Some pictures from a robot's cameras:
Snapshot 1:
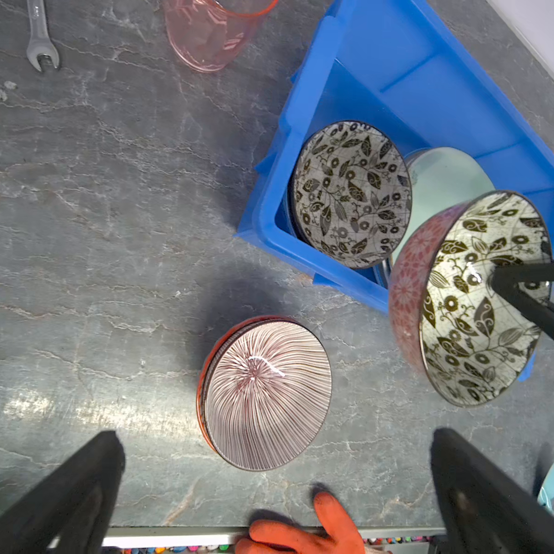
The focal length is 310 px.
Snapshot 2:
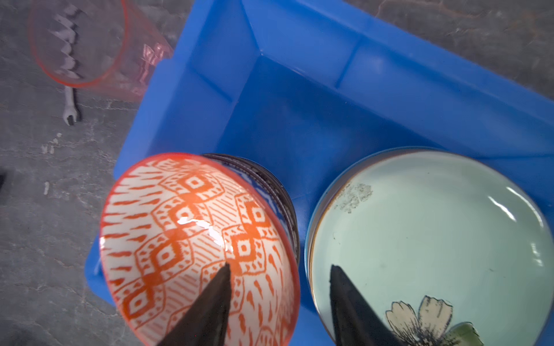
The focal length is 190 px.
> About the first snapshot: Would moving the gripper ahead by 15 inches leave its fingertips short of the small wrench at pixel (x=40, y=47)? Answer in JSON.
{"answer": false}
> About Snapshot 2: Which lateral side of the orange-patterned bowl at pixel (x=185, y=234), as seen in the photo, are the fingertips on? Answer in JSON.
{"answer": "right"}
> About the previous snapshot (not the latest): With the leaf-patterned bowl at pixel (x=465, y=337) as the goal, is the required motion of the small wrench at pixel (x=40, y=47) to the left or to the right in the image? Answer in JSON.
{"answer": "right"}
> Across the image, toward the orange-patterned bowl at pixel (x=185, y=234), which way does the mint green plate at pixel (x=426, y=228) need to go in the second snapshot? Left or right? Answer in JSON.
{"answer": "left"}
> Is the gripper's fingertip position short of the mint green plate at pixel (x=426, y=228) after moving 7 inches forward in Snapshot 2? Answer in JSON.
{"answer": false}
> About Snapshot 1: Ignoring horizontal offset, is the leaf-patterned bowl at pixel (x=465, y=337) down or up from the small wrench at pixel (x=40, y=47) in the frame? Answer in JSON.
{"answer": "down"}
